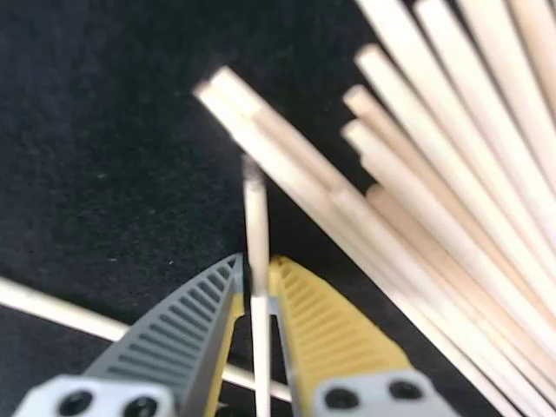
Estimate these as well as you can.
Prompt: Camera-to-surface at (487, 98) range, in centimetres?
Response: 8.9 centimeters.

Prompt: quick check: the surface at (202, 270) or the surface at (241, 65) closer to cam?
Response: The surface at (241, 65).

Prompt: Distance of the surface at (399, 182) from the lens, in centimetres?
Response: 10.3 centimeters.

Prompt: I'd like to know the distance between the surface at (487, 98) and the surface at (202, 270). Use centimetres.
Response: 9.7 centimeters.

Prompt: Please estimate how far the surface at (241, 65) lies from the surface at (275, 21). Use centimetres.
Response: 1.2 centimeters.

Prompt: What is the distance between the camera and the surface at (60, 128), in centimetres?
Response: 10.3 centimeters.

Prompt: What's the camera depth reading for the surface at (301, 154), in centimetres?
Response: 10.2 centimeters.

Prompt: Estimate the true distance between the surface at (60, 128) and the surface at (399, 182). Use centimetres.
Response: 8.9 centimeters.

